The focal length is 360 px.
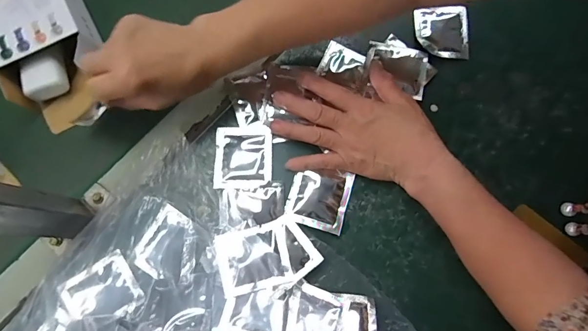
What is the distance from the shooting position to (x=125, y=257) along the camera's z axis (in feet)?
1.252

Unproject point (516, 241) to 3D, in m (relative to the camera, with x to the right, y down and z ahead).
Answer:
(0.201, 0.069, 0.328)

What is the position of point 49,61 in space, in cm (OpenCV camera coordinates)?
(-27.0, -11.4, 40.0)

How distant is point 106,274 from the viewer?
0.377 metres

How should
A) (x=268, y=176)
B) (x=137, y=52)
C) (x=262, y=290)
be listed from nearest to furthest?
(x=137, y=52)
(x=262, y=290)
(x=268, y=176)

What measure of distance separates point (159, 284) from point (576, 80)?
1.728ft

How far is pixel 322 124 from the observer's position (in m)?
0.390

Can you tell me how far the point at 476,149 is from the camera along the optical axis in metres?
0.405

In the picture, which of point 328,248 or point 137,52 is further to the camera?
point 328,248

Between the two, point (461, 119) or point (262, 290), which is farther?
point (461, 119)

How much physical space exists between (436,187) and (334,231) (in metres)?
0.111

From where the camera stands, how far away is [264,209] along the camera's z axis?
38.8cm

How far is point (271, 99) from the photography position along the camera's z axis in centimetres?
41.5

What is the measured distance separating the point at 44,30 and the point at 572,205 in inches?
21.51

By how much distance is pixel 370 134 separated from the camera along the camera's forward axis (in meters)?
0.373

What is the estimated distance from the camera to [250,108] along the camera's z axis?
0.416m

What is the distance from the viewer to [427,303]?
14.77 inches

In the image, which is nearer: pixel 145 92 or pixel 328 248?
pixel 145 92

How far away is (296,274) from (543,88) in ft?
1.183

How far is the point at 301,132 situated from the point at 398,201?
0.130 meters

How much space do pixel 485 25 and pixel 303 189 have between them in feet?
0.982

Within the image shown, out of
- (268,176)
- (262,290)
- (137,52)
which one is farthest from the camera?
(268,176)

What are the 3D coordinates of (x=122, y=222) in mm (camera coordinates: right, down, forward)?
(-183, 61, 389)
